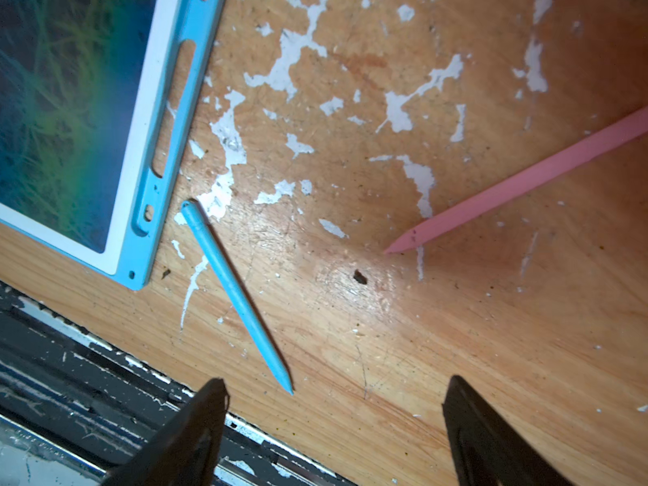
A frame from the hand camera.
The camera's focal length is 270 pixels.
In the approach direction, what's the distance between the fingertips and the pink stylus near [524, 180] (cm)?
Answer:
About 5.6 cm, forward only.
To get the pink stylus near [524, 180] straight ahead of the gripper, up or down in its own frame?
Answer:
It's up in the gripper's frame.
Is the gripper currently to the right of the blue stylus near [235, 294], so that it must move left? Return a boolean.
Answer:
True
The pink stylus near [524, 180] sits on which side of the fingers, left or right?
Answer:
Confirmed: right.
